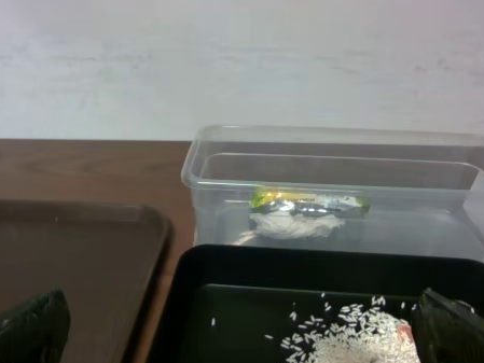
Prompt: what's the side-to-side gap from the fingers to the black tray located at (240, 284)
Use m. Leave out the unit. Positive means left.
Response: -0.003

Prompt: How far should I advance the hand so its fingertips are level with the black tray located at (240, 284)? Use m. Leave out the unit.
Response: 0.189

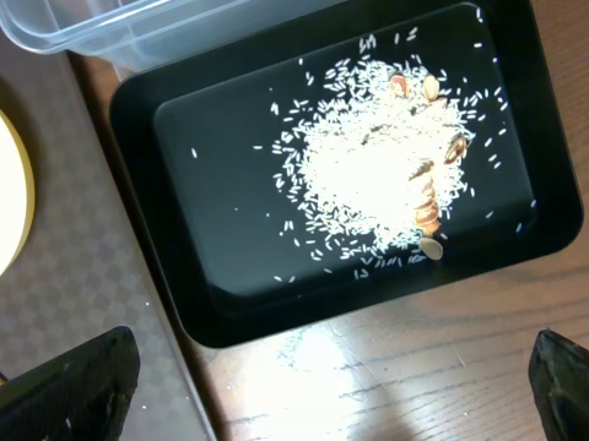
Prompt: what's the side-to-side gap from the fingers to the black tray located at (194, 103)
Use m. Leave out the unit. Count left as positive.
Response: +0.099

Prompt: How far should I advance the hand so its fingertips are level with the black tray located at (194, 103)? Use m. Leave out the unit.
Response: 0.225

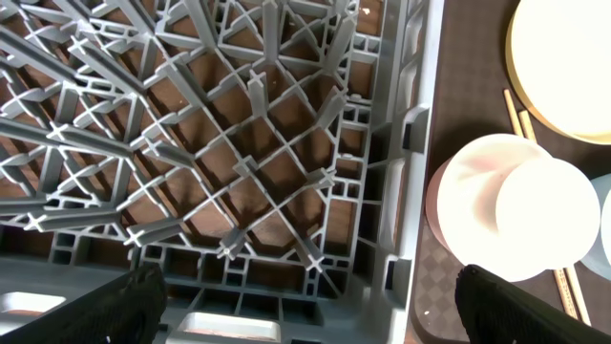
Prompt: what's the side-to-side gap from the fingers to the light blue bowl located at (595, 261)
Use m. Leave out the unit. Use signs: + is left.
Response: -0.258

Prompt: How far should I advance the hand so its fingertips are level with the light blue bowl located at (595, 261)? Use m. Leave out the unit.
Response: 0.142

